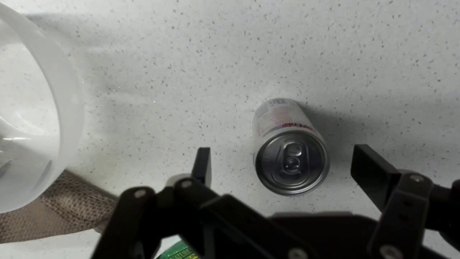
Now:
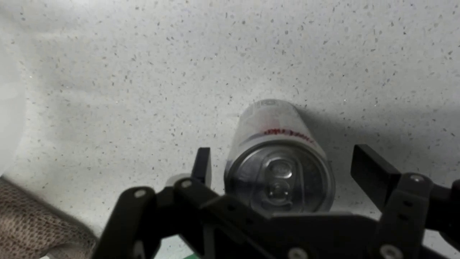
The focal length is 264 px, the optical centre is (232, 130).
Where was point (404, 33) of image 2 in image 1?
[382, 46]
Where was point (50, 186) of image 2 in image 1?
[96, 170]
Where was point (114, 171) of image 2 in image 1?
[151, 157]
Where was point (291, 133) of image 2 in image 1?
[300, 125]
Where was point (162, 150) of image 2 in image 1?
[191, 140]
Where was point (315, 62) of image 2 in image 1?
[314, 69]
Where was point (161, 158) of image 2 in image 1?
[190, 146]
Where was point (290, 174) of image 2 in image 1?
[300, 153]
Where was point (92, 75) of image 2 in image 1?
[135, 80]
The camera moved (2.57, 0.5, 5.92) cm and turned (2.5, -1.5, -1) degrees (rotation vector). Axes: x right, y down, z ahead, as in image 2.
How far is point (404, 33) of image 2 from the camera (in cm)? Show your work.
In image 1: (382, 46)
Lens distortion: small
With the camera's turn undone = (382, 46) rotated by (-2.5, 1.5, 1) degrees = (391, 60)
Parallax in y = 60 - 33 = 27 px
Pixels from centre = 60 - 130 = -70 px
Depth = (focal length · move down - pixels from centre · move ahead) / parallax = (264 · 0.5 - (-70) · 5.92) / 27 = (132 - (-414.4)) / 27 = 546.4 / 27 = 20.2 cm
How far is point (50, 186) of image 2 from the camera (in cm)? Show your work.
In image 1: (96, 170)
Lens distortion: small
With the camera's turn undone = (96, 170) rotated by (-2.5, 1.5, 1) degrees = (103, 179)
Parallax in x = 103 - 50 = 53 px
Pixels from centre = 103 - 232 = -129 px
Depth = (focal length · move right - pixels from centre · move ahead) / parallax = (264 · 2.57 - (-129) · 5.92) / 53 = (678.48 - (-763.68)) / 53 = 1442.16 / 53 = 27.2 cm
